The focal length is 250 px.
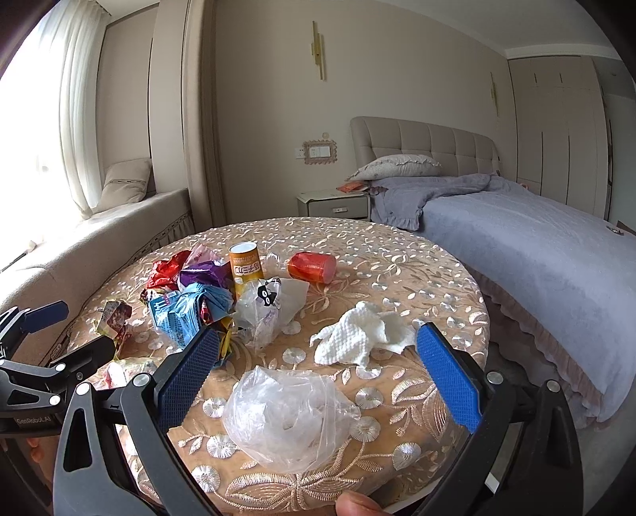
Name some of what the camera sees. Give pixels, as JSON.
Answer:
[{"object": "clear bag", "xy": [290, 421]}]

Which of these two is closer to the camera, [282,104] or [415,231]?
[415,231]

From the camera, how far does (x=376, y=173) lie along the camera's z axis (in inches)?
63.49

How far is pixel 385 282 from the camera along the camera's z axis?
369 millimetres

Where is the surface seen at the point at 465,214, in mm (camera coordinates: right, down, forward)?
(659, -205, 930)

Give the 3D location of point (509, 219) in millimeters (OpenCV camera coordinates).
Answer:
(842, -181, 814)

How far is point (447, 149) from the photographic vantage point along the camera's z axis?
196.9cm

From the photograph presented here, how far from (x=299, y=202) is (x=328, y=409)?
1737 millimetres

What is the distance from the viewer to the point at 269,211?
1.93m

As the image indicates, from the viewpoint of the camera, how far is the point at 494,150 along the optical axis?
210.1 cm

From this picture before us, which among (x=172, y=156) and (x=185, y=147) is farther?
(x=172, y=156)

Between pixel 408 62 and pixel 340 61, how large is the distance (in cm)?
71.3

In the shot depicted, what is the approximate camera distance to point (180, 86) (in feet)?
3.44

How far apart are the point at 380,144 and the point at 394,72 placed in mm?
809

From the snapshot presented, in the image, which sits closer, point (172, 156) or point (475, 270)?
point (475, 270)

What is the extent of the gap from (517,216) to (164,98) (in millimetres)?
2080

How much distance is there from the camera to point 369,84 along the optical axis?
168.9cm

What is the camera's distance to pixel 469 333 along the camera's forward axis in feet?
0.77
